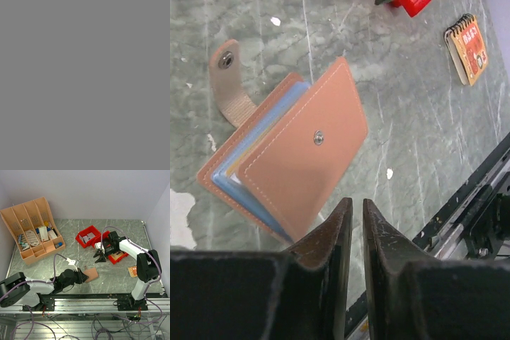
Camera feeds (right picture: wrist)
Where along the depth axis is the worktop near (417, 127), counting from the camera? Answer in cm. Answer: About 30.6cm
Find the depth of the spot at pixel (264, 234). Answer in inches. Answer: About 7.2in
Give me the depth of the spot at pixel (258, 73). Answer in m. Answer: About 0.195m
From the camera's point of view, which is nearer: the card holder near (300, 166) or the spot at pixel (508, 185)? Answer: The card holder near (300, 166)
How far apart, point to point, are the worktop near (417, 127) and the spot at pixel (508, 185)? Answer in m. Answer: About 0.238m
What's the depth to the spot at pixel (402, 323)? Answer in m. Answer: About 0.037m
